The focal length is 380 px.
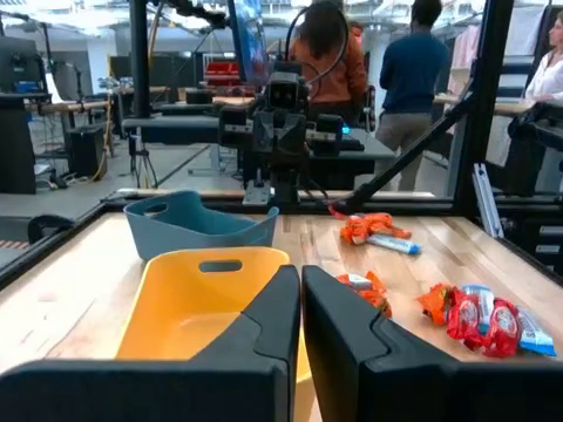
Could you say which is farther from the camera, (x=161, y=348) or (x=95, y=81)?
(x=95, y=81)

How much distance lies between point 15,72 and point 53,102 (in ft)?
1.604

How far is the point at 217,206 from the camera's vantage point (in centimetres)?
76.4

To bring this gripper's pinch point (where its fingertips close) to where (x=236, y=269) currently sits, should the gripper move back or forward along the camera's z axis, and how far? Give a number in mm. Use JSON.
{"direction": "forward", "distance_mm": 325}

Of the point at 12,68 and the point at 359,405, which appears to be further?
the point at 12,68

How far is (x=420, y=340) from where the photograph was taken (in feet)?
0.217

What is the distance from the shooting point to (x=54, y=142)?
4656mm

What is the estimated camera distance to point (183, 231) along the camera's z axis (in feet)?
1.515

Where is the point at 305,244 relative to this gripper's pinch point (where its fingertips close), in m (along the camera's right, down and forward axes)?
(0.033, 0.035, 0.518)

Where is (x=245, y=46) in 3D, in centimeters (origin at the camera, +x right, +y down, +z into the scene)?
(-10.0, -45.8, 105.5)

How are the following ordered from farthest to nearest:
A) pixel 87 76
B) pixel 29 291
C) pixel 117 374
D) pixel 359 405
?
pixel 87 76 → pixel 29 291 → pixel 359 405 → pixel 117 374

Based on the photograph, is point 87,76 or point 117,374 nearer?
point 117,374

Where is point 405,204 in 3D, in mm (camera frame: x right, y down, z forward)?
(251, -13, 784)

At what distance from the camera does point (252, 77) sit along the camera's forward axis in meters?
1.091

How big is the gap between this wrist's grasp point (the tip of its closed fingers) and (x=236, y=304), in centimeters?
32.4

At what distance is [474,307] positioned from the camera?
41.7 centimetres

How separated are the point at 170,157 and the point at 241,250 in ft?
14.622

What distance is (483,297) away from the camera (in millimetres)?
448

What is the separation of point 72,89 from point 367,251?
4920 mm

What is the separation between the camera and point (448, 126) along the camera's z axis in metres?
0.712

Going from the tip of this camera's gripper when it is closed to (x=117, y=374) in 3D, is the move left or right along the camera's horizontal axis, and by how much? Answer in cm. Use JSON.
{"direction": "left", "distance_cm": 2.1}

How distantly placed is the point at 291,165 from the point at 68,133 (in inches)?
163.65

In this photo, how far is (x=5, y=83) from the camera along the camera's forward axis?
3.617 metres

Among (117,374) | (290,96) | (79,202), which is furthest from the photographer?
(79,202)

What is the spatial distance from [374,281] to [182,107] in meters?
0.976

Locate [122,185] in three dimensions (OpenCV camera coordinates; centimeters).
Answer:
(-173.4, -27.5, 406.9)

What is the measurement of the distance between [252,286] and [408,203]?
0.485 metres
